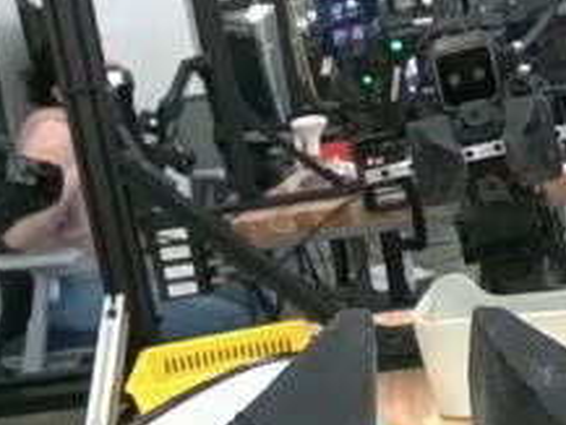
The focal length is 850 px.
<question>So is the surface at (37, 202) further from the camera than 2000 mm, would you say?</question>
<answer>No</answer>
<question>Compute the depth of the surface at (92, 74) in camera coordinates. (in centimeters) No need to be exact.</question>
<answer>It's about 77 cm away.</answer>
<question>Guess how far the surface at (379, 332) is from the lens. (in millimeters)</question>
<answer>The camera is 797 mm from the surface at (379, 332).</answer>
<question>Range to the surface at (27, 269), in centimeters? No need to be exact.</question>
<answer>228 cm from the camera.</answer>
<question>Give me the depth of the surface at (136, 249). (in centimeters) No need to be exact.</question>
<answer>80 cm or so.</answer>
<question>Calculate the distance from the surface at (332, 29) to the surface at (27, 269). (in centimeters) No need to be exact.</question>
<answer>Straight line: 156 cm.</answer>
